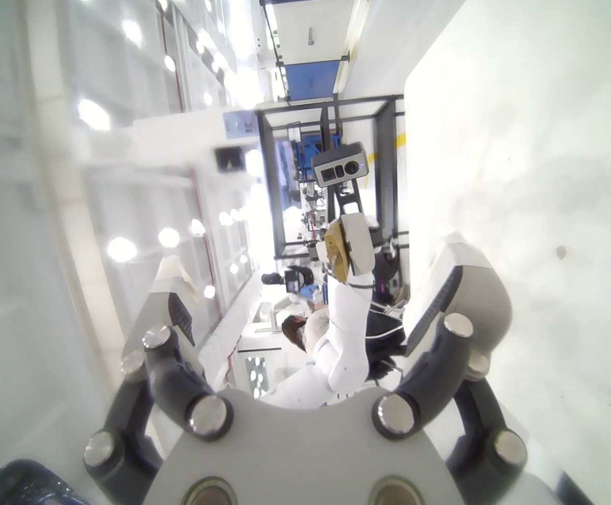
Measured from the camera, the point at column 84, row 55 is 299.8 centimetres away.
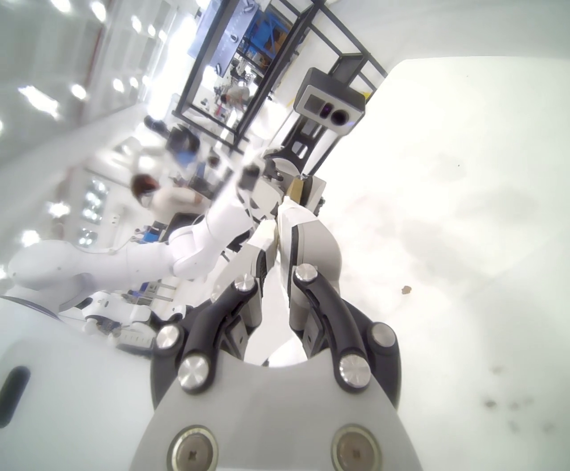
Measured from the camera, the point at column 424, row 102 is 38.7 centimetres away.
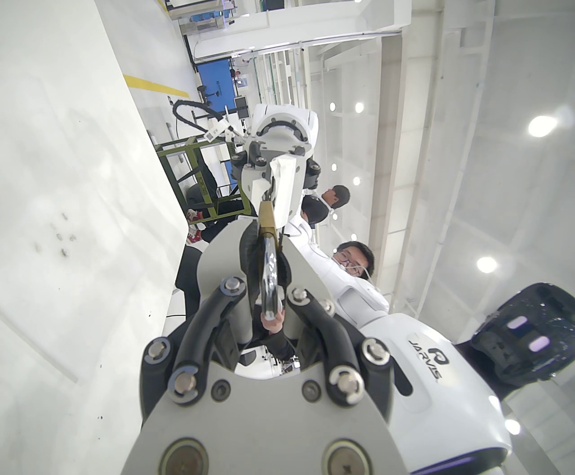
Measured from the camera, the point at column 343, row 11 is 338.6 centimetres away.
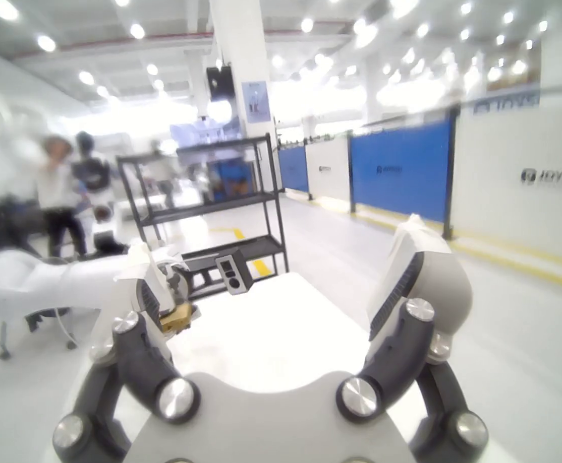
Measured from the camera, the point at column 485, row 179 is 197.0 centimetres away.
